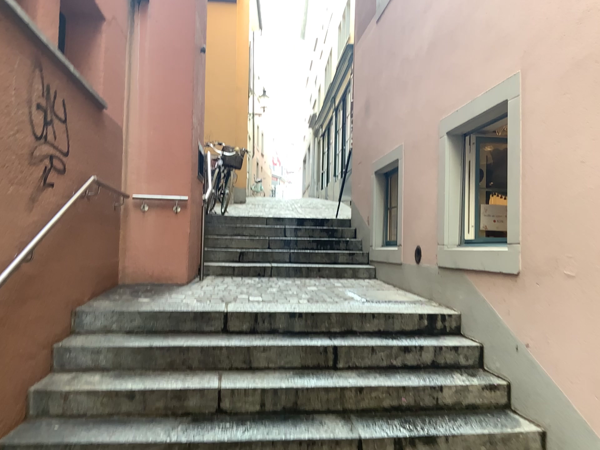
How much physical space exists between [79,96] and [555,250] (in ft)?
10.2

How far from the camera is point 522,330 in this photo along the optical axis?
290cm

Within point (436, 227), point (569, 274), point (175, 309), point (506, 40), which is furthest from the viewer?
point (436, 227)

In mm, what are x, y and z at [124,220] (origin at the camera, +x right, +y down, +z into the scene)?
(-1604, -46, 4703)

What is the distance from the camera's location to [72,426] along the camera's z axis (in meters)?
2.57

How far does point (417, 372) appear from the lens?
3217mm

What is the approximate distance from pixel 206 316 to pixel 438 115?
2500 millimetres

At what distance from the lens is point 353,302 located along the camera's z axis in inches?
158

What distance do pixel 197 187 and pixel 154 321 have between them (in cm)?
182

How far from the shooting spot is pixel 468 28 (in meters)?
3.71

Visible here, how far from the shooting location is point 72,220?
332cm

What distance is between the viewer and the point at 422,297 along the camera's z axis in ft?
14.0

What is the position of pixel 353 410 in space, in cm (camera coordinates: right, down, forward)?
(33, 105, 284)

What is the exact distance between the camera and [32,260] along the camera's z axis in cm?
267

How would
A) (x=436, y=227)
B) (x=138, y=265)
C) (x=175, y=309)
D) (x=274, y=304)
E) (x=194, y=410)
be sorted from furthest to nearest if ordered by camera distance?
(x=138, y=265) → (x=436, y=227) → (x=274, y=304) → (x=175, y=309) → (x=194, y=410)

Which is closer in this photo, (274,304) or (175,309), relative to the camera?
(175,309)

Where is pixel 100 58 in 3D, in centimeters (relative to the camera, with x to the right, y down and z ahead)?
(-159, -136, 409)

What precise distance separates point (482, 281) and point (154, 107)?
3.33 meters

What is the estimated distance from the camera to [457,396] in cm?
298

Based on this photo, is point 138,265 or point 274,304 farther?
point 138,265

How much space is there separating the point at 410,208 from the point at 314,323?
1816mm

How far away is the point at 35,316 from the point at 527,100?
3038 millimetres

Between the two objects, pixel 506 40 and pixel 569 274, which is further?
pixel 506 40
